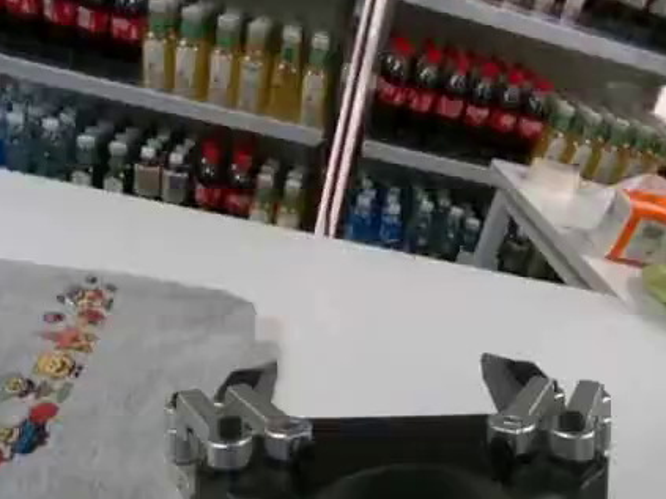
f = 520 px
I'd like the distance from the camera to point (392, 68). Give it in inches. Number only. 48.1
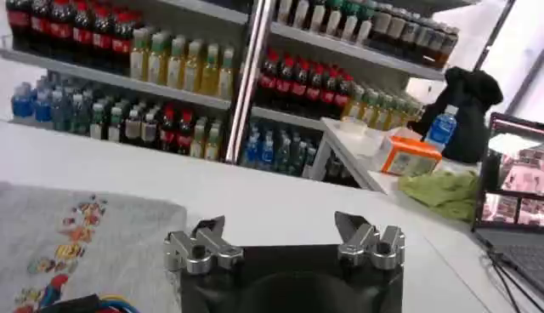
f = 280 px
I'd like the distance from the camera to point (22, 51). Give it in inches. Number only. 42.1
